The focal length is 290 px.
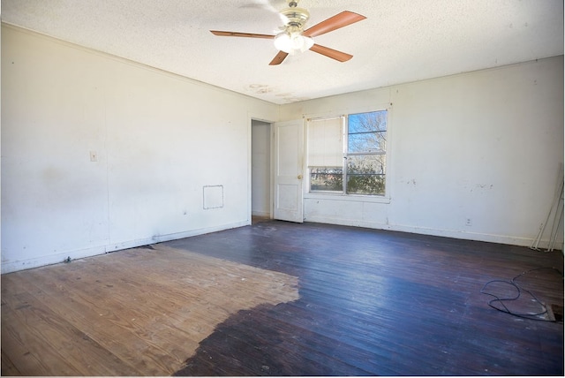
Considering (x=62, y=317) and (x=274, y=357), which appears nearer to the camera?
(x=274, y=357)

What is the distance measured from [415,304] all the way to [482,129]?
3.45 meters

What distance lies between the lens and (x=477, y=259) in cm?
371

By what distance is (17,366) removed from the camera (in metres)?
1.65

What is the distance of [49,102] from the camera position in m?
3.42

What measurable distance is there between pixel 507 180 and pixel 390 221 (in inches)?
73.7

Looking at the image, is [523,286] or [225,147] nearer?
[523,286]

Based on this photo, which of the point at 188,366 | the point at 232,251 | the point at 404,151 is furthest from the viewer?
the point at 404,151

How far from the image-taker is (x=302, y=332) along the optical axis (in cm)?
202

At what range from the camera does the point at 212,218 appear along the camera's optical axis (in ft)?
17.8

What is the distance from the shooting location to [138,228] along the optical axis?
4320 mm

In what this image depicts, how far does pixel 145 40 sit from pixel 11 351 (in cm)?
323

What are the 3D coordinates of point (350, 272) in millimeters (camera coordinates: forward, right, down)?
(3229, 759, 926)

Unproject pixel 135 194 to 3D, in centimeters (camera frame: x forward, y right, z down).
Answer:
(426, -215, 8)

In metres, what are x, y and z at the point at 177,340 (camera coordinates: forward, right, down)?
(1.93, -0.70, 1.00)

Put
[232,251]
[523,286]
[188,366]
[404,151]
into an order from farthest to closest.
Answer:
1. [404,151]
2. [232,251]
3. [523,286]
4. [188,366]

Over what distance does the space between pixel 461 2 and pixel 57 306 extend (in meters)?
4.41

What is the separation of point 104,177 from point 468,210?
5.46 metres

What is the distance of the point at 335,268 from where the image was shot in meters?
3.38

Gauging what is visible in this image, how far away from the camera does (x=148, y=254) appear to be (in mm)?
3922

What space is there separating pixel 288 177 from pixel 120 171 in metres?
3.45

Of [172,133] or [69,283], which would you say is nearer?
[69,283]

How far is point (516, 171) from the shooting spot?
4305 millimetres
